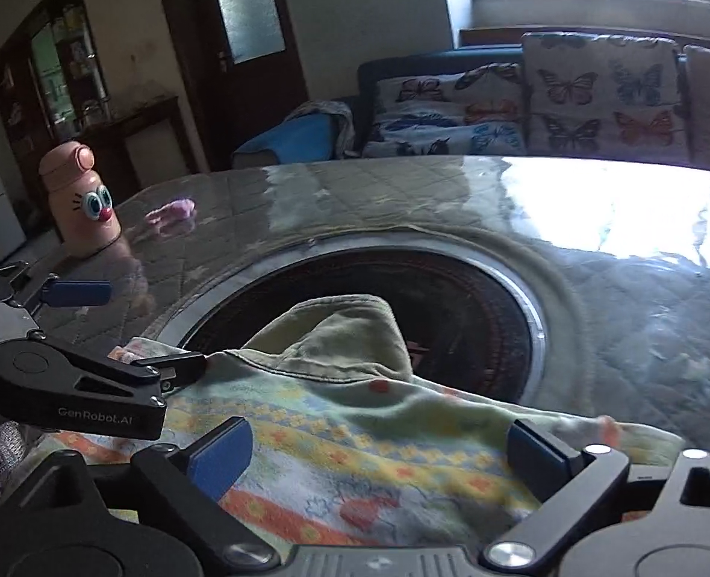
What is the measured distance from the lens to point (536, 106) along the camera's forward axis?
146.8cm

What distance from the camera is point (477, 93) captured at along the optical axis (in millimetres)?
1559

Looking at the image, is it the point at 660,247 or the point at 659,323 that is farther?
the point at 660,247

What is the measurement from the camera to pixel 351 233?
1.286ft

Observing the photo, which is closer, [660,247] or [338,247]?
[660,247]

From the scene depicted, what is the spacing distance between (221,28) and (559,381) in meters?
2.938

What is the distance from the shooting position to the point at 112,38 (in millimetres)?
2431

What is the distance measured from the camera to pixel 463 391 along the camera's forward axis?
0.215 m

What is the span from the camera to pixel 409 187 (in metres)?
0.458

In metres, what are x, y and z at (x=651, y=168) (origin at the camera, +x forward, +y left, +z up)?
(0.400, -0.322, 0.138)

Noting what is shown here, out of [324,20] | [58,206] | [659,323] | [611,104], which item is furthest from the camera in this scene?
[324,20]

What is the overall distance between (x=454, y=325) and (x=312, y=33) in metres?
2.124

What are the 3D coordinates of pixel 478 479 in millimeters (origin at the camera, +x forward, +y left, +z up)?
(148, -45, -69)

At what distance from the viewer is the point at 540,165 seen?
0.446 metres

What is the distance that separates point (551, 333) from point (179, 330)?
261mm

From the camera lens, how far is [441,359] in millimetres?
239

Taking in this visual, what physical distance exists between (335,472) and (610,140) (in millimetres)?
1591

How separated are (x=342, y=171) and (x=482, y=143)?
42.64 inches

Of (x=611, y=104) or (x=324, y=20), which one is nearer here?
(x=611, y=104)

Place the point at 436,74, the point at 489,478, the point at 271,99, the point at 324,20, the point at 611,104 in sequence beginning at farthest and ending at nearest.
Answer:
1. the point at 271,99
2. the point at 324,20
3. the point at 436,74
4. the point at 611,104
5. the point at 489,478

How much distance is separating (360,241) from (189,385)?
197 millimetres

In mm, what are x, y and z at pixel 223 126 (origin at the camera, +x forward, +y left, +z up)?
(2723, 866, 1065)

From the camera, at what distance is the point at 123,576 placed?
44 mm
